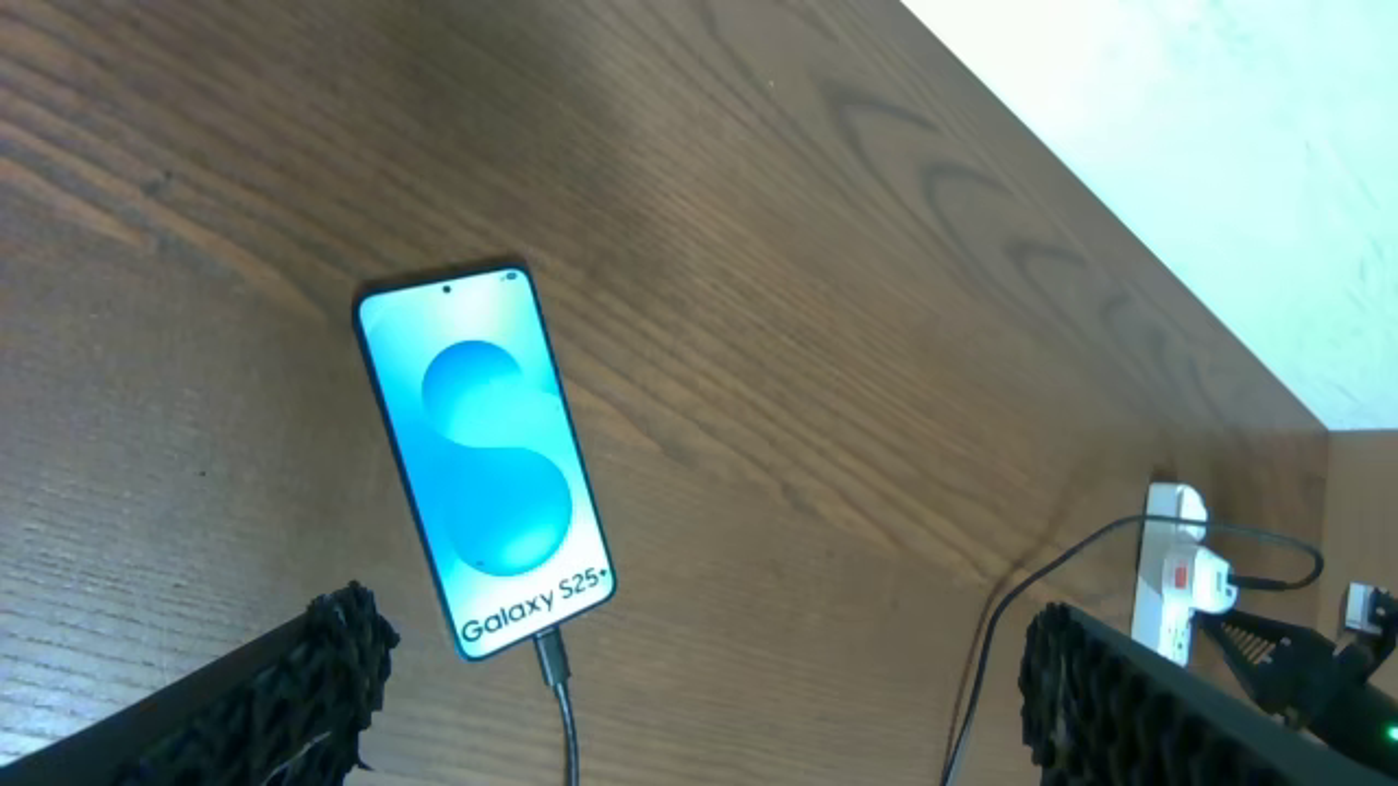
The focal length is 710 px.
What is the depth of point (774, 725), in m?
0.39
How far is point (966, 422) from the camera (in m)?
0.50
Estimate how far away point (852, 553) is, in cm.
42.7
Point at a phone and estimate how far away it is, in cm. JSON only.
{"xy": [453, 337], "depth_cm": 29.5}
